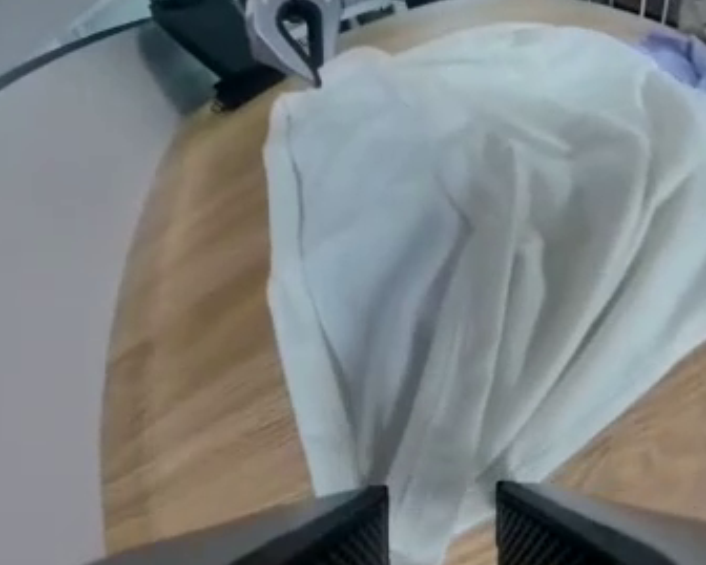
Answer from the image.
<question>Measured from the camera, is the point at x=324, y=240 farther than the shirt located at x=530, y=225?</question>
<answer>yes</answer>
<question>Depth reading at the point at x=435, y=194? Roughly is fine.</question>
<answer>approximately 7 inches</answer>
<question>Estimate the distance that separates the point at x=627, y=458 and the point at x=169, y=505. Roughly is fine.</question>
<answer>approximately 9 inches</answer>
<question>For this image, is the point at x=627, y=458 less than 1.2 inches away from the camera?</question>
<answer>no</answer>
